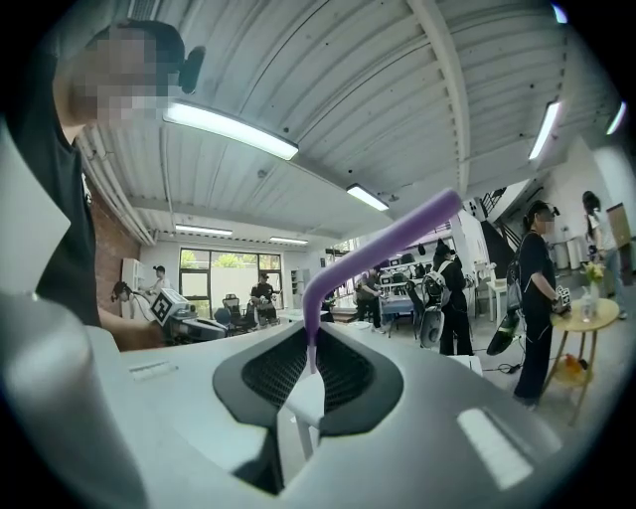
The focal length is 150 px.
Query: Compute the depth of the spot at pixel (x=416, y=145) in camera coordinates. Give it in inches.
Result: The camera is 62.0 in from the spot at pixel (x=416, y=145).
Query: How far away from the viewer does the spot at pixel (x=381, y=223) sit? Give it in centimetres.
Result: Roughly 418.0 cm.
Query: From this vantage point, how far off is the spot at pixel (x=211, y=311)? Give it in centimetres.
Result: The depth is 409.7 cm.
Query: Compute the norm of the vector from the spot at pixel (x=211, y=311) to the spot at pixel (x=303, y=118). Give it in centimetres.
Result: Estimated: 541.0 cm.
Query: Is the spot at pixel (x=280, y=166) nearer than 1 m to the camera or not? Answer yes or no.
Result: no
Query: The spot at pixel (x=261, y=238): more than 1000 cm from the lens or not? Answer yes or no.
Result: no
